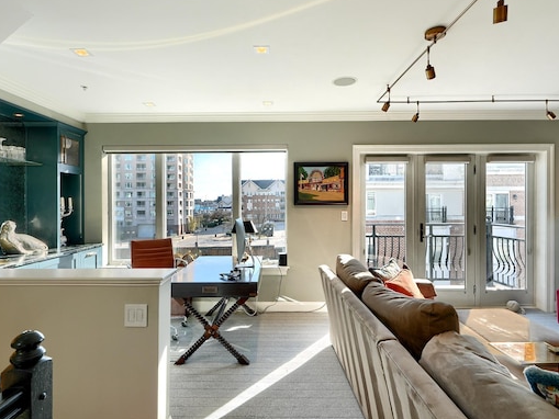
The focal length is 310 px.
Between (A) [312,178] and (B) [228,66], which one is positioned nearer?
(B) [228,66]

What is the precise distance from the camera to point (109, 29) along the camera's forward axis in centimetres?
206

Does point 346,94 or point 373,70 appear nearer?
point 373,70

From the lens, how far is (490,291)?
4.36 m

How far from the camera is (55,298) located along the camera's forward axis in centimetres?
171

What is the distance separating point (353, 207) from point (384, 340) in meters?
2.75

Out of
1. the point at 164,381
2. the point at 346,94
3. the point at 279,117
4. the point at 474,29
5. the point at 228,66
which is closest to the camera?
the point at 164,381

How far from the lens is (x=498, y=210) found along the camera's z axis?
435 centimetres

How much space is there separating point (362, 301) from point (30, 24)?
2.84m

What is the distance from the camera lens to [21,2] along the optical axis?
5.72 ft

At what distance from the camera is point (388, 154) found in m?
4.21

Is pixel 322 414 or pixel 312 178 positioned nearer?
pixel 322 414

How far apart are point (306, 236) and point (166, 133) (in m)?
2.30

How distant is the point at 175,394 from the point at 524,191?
4812mm

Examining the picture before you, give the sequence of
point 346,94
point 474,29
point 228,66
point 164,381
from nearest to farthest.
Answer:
point 164,381 < point 474,29 < point 228,66 < point 346,94

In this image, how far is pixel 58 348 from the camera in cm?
172

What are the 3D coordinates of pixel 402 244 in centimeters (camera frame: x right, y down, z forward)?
(167, 46, 434)

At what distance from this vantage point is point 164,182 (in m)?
4.35

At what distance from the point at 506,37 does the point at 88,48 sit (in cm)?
309

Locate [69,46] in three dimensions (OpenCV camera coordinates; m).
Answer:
(-1.57, -1.22, 2.28)

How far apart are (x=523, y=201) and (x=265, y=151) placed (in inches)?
140

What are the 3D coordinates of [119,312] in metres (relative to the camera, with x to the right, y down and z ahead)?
(-0.88, 0.56, 1.72)

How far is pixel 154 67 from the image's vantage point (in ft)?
8.73
